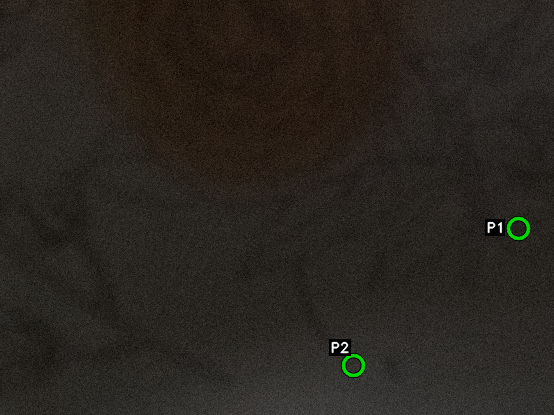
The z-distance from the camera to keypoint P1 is 3.5 in.
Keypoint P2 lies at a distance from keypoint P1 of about 1.1 in.
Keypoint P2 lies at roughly 3.8 in from the camera.
